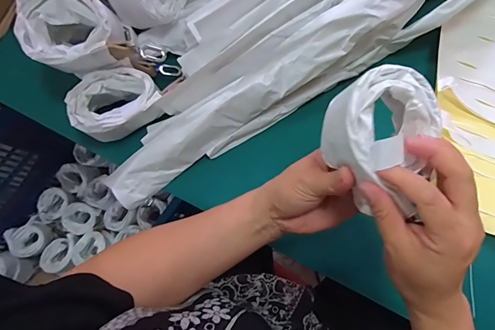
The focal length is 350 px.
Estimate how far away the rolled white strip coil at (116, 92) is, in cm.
44.1
